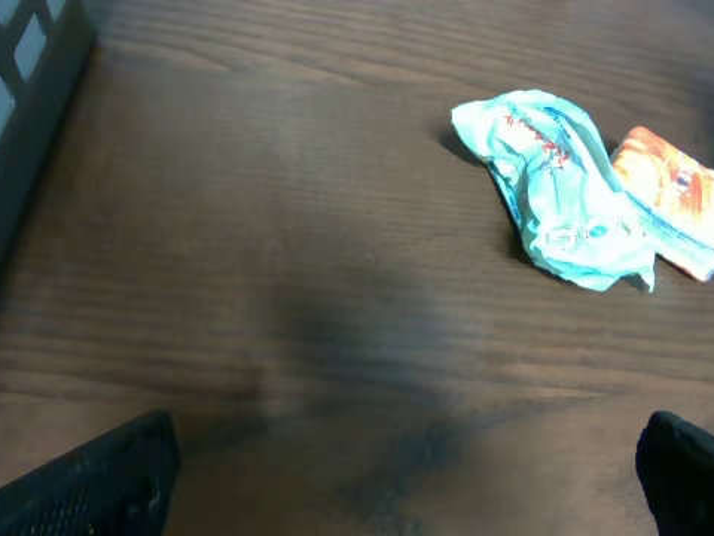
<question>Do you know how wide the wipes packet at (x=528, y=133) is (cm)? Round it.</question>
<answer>Approximately 5 centimetres</answer>
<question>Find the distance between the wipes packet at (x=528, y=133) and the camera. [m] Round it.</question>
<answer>Approximately 0.23 metres</answer>
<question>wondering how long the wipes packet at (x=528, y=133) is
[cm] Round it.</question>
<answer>Approximately 10 centimetres</answer>
